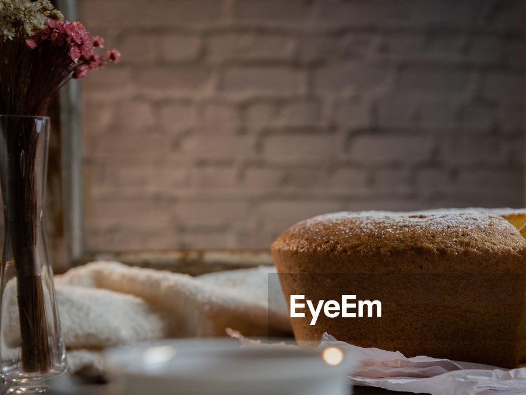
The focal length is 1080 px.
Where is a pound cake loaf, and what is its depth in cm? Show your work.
Location: (411, 280)
Opposite edges: (273, 257), (523, 298)
Size in pixels = sqrt((523 - 273)^2 + (298 - 257)^2) = 253 px
True size ≈ 15.2 cm
Distance from the camera = focal length * true size / size in pixels = 1080 * 15.2 / 253 = 64.9 cm
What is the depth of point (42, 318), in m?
0.598
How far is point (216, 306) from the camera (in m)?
0.755
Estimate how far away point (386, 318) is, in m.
0.652
